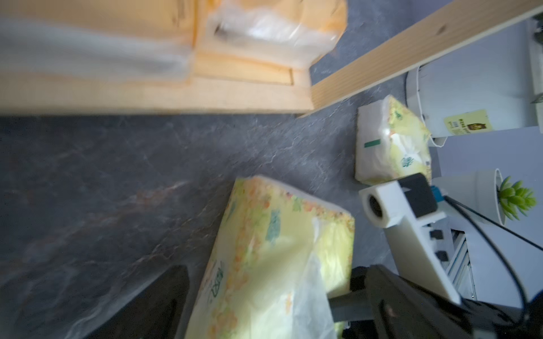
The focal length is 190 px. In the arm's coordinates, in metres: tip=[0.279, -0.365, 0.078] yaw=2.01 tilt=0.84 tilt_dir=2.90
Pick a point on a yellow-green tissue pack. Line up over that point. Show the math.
Yellow-green tissue pack: pixel (393, 134)
Spot straight below the gripper: (229, 249)
Offset right in the picture ≈ 0.169 m
Offset up in the picture ≈ 0.101 m
Picture right, in the arm's axes = (cos(yaw), sin(yaw)) = (cos(2.01), sin(2.01)) = (-0.425, 0.905)
Picture up, in the arm's axes = (-sin(yaw), cos(yaw)) = (-0.905, -0.425)
Move = offset right × picture right + offset up × picture up = 0.169 × (-0.425, 0.905) + 0.101 × (-0.905, -0.425) = (-0.163, 0.110) m
New position = tip + move = (0.279, -0.365) + (-0.163, 0.110) = (0.116, -0.255) m
Distance to move = √((-0.163)² + 0.110²) = 0.197 m
Lined up before the move (within 0.02 m)? 0.197 ≥ 0.02, so no
